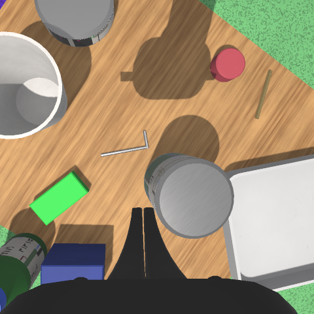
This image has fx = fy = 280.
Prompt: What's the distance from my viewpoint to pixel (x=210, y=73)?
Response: Pixel (x=210, y=73) appears at a camera distance of 14.2 inches.

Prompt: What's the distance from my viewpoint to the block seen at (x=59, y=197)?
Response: The block seen at (x=59, y=197) appears at a camera distance of 12.9 inches.

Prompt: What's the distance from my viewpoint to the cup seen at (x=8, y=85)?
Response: The cup seen at (x=8, y=85) appears at a camera distance of 12.0 inches.

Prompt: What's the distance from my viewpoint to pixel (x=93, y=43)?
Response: Pixel (x=93, y=43) appears at a camera distance of 13.0 inches.

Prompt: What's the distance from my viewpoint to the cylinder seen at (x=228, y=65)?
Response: The cylinder seen at (x=228, y=65) appears at a camera distance of 13.4 inches.

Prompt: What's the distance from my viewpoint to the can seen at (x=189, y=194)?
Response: The can seen at (x=189, y=194) appears at a camera distance of 10.0 inches.

